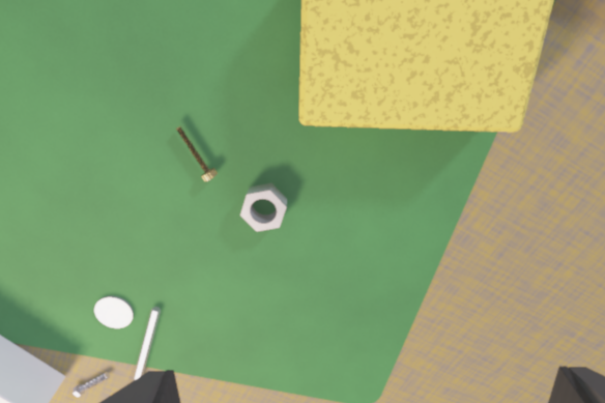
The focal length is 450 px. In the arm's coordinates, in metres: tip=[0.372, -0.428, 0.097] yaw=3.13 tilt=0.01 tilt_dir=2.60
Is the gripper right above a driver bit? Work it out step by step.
Driver bit: pixel (147, 342)
Going straight down, the gripper lands at: (335, 193)
Error right in the picture ≈ -0.107 m
Error up in the picture ≈ -0.086 m
Picture right, in the arm's axes = (cos(yaw), sin(yaw)) = (cos(3.13), sin(3.13)) = (-1.000, 0.012)
Picture up, in the arm's axes = (-sin(yaw), cos(yaw)) = (-0.012, -1.000)
Move = error right · picture right + error up · picture up = -0.107 · (-1.000, 0.012) + (-0.086) · (-0.012, -1.000) = (0.108, 0.085) m
Goal = tip + move = (0.372, -0.428) + (0.108, 0.085) = (0.480, -0.343) m
Length of the move = √(0.108² + 0.085²) = 0.137 m
Lined up (within 0.02 m)? 0.137 ≥ 0.02, so no
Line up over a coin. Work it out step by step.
Coin: pixel (114, 312)
Going straight down, the gripper lands at: (335, 193)
Error right in the picture ≈ -0.122 m
Error up in the picture ≈ -0.066 m
Picture right, in the arm's axes = (cos(yaw), sin(yaw)) = (cos(3.13), sin(3.13)) = (-1.000, 0.012)
Picture up, in the arm's axes = (-sin(yaw), cos(yaw)) = (-0.012, -1.000)
Move = error right · picture right + error up · picture up = -0.122 · (-1.000, 0.012) + (-0.066) · (-0.012, -1.000) = (0.123, 0.065) m
Goal = tip + move = (0.372, -0.428) + (0.123, 0.065) = (0.495, -0.363) m
Length of the move = √(0.123² + 0.065²) = 0.139 m
Lined up already (within 0.02 m)? 0.139 ≥ 0.02, so no
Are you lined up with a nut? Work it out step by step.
Nut: pixel (262, 219)
Going straight down, the gripper lands at: (335, 193)
Error right in the picture ≈ -0.036 m
Error up in the picture ≈ -0.010 m
Picture right, in the arm's axes = (cos(yaw), sin(yaw)) = (cos(3.13), sin(3.13)) = (-1.000, 0.012)
Picture up, in the arm's axes = (-sin(yaw), cos(yaw)) = (-0.012, -1.000)
Move = error right · picture right + error up · picture up = -0.036 · (-1.000, 0.012) + (-0.010) · (-0.012, -1.000) = (0.036, 0.010) m
Goal = tip + move = (0.372, -0.428) + (0.036, 0.010) = (0.408, -0.418) m
Length of the move = √(0.036² + 0.010²) = 0.037 m
Lined up (within 0.02 m)? 0.037 ≥ 0.02, so no
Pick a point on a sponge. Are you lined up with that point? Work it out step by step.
Sponge: pixel (421, 58)
Going straight down, the gripper lands at: (335, 193)
Error right in the picture ≈ 0.029 m
Error up in the picture ≈ 0.063 m
Picture right, in the arm's axes = (cos(yaw), sin(yaw)) = (cos(3.13), sin(3.13)) = (-1.000, 0.012)
Picture up, in the arm's axes = (-sin(yaw), cos(yaw)) = (-0.012, -1.000)
Move = error right · picture right + error up · picture up = 0.029 · (-1.000, 0.012) + 0.063 · (-0.012, -1.000) = (-0.030, -0.063) m
Goal = tip + move = (0.372, -0.428) + (-0.030, -0.063) = (0.342, -0.491) m
Length of the move = √((-0.030)² + (-0.063)²) = 0.070 m
Lined up (within 0.02 m)? 0.070 ≥ 0.02, so no
